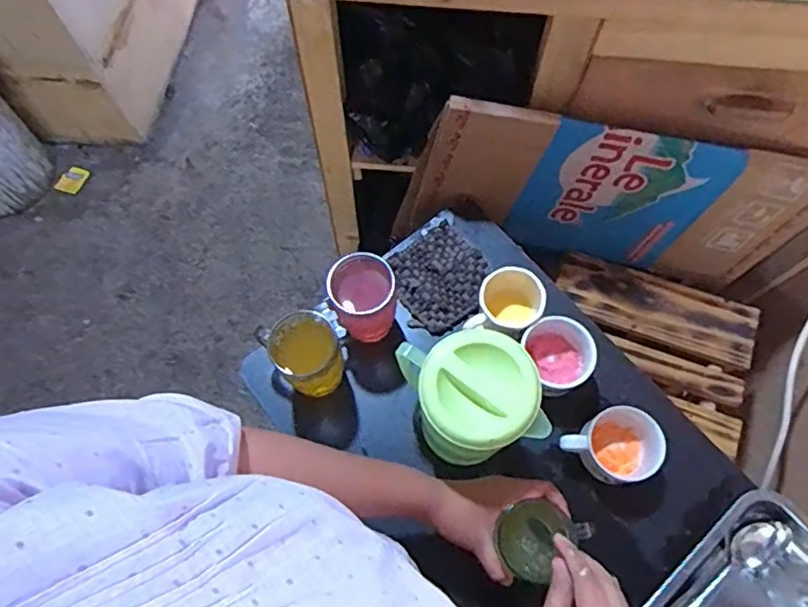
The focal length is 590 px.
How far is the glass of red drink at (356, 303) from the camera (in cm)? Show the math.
Endpoints: (361, 252), (361, 342)
Real span ≈ 10.9 cm
Span in the image = 342 - 252 = 90 px
Distance = focal length · real span / span in the image = 590 · 10.9 / 90 = 71.5 cm
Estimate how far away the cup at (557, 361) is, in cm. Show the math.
Endpoints: (545, 316), (576, 387)
Real span ≈ 9.3 cm
Span in the image = √((576 - 545)² + (387 - 316)²) = 77 px
Distance = focal length · real span / span in the image = 590 · 9.3 / 77 = 71.3 cm
